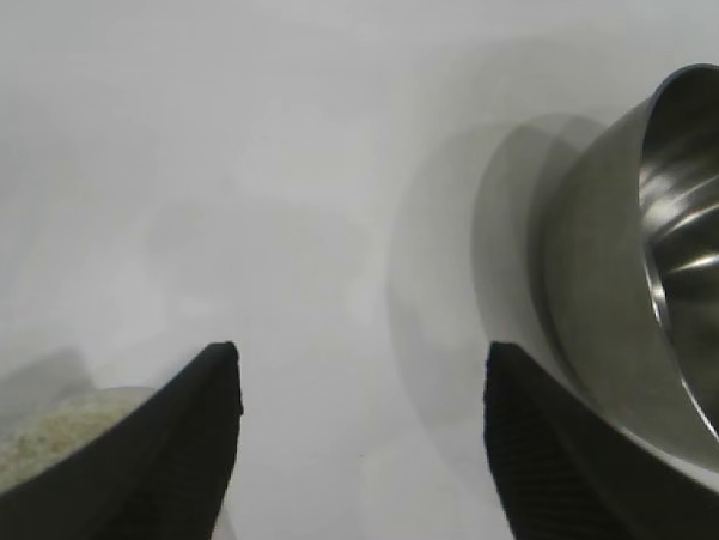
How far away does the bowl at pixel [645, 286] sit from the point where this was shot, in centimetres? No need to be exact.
23 cm
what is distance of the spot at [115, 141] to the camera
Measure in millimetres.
250 mm
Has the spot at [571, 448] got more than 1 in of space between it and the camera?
yes
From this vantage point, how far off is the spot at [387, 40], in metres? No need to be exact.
0.34 m
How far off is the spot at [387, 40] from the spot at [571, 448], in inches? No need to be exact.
12 in
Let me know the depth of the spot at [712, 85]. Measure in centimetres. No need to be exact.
30 cm
